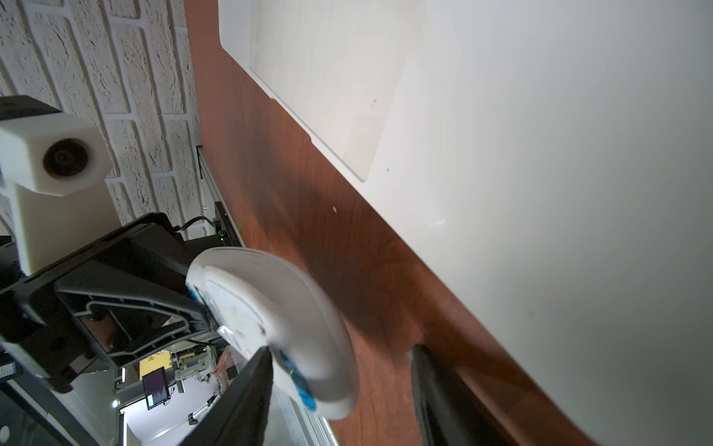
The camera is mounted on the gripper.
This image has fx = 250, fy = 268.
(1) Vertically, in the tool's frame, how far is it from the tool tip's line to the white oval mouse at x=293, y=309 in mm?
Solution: up by 17
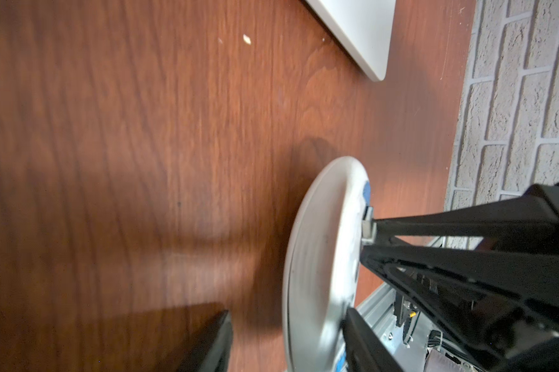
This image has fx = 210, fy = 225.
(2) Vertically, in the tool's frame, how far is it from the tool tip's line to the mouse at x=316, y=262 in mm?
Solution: up by 24
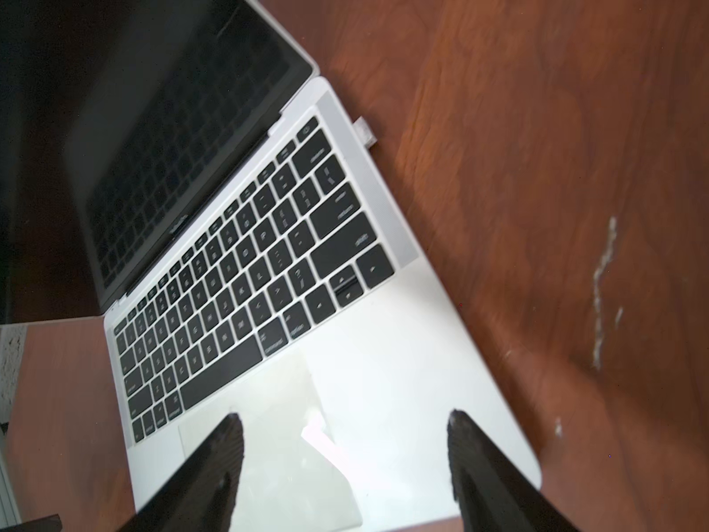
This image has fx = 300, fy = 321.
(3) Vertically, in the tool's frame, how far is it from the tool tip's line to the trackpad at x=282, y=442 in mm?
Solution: down by 81
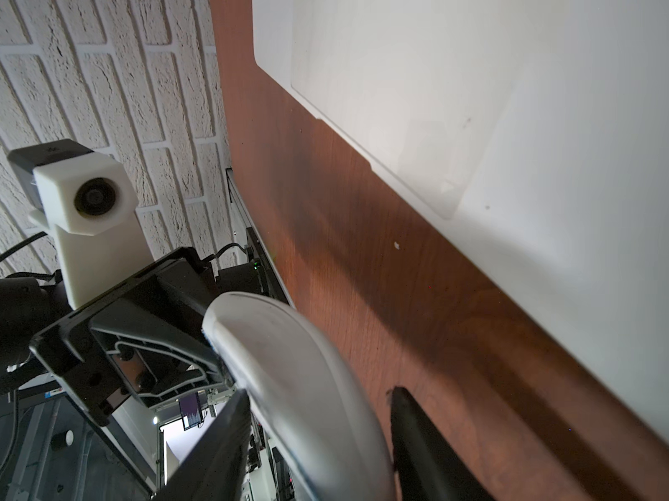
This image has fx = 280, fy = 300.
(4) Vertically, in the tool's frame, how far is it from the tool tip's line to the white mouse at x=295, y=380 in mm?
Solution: up by 14
